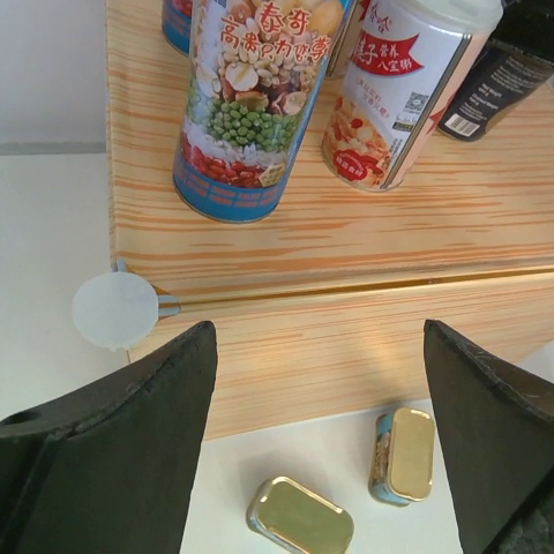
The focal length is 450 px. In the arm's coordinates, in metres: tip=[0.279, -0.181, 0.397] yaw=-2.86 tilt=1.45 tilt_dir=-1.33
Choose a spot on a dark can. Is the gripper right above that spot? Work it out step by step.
Dark can: at (502, 80)
Spot straight below the gripper: (222, 490)
Error right in the picture ≈ 0.135 m
Error up in the picture ≈ 0.216 m
Picture right, in the arm's axes = (cos(yaw), sin(yaw)) = (cos(-2.86), sin(-2.86)) = (-0.961, -0.278)
Picture up, in the arm's axes = (-sin(yaw), cos(yaw)) = (0.278, -0.961)
Move = error right × picture right + error up × picture up = 0.135 × (-0.961, -0.278) + 0.216 × (0.278, -0.961) = (-0.070, -0.245) m
Target = tip + move = (0.279, -0.181) + (-0.070, -0.245) = (0.209, -0.426) m
Distance to move = √((-0.070)² + (-0.245)²) = 0.255 m
Lined up (within 0.02 m)? 0.255 ≥ 0.02, so no
